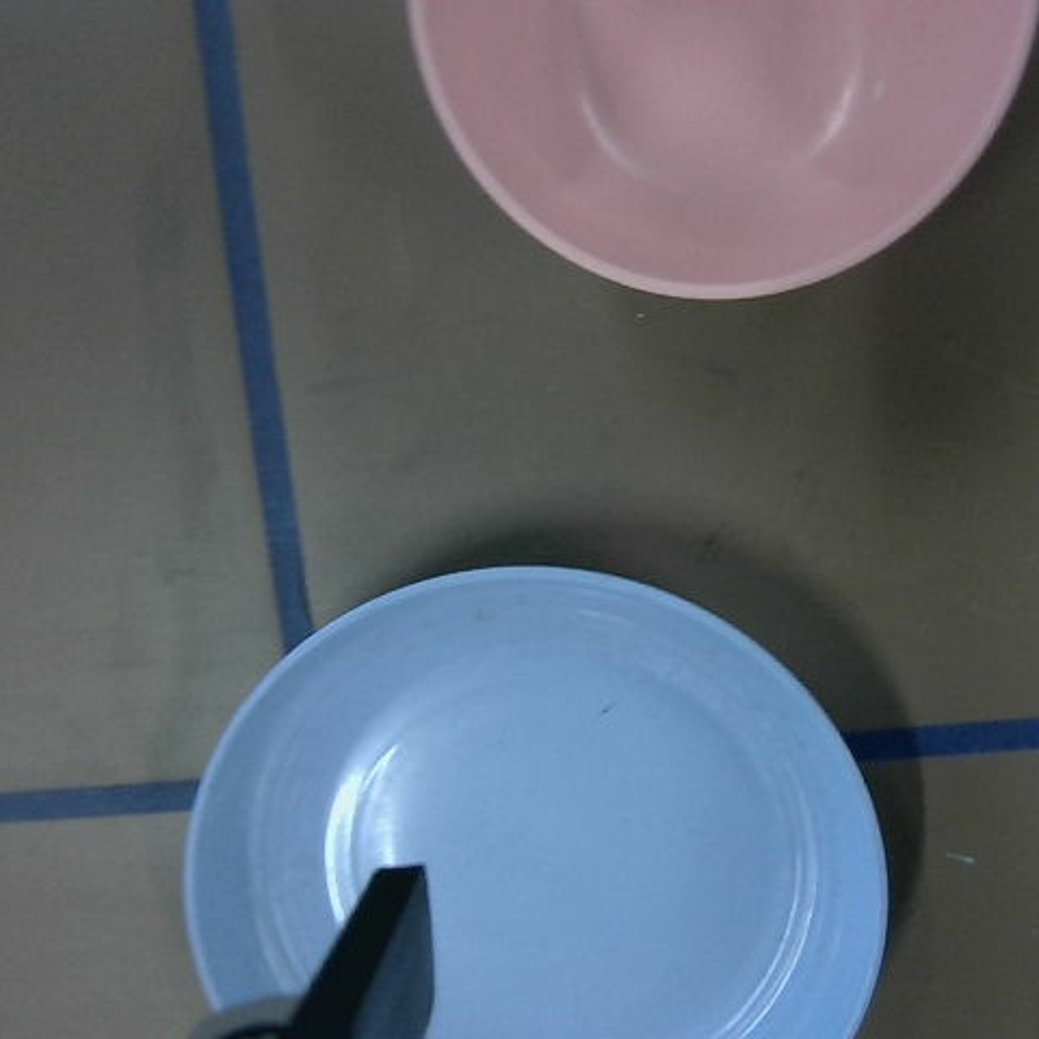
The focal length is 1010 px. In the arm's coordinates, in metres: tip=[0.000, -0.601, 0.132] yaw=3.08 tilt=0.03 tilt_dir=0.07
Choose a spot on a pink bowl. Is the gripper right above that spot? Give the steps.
Pink bowl: pixel (717, 130)
Spot straight below the gripper: (713, 671)
Gap right in the image ≈ 0.004 m
Gap up in the image ≈ 0.149 m
Image right, in the arm's axes = (cos(yaw), sin(yaw)) = (cos(3.08), sin(3.08)) = (-0.998, 0.062)
Image up, in the arm's axes = (-sin(yaw), cos(yaw)) = (-0.062, -0.998)
Move = gap right · image right + gap up · image up = 0.004 · (-0.998, 0.062) + 0.149 · (-0.062, -0.998) = (-0.013, -0.148) m
Target = tip + move = (0.000, -0.601) + (-0.013, -0.148) = (-0.013, -0.749) m
Distance to move = √((-0.013)² + (-0.148)²) = 0.149 m
Lined up (within 0.02 m)? 0.149 ≥ 0.02, so no
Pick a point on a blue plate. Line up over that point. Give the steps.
Blue plate: pixel (540, 804)
Spot straight below the gripper: (713, 671)
Gap right in the image ≈ -0.052 m
Gap up in the image ≈ -0.043 m
Image right, in the arm's axes = (cos(yaw), sin(yaw)) = (cos(3.08), sin(3.08)) = (-0.998, 0.062)
Image up, in the arm's axes = (-sin(yaw), cos(yaw)) = (-0.062, -0.998)
Move = gap right · image right + gap up · image up = -0.052 · (-0.998, 0.062) + (-0.043) · (-0.062, -0.998) = (0.055, 0.040) m
Target = tip + move = (0.000, -0.601) + (0.055, 0.040) = (0.055, -0.561) m
Distance to move = √(0.055² + 0.040²) = 0.068 m
Lined up already (within 0.02 m)? 0.068 ≥ 0.02, so no
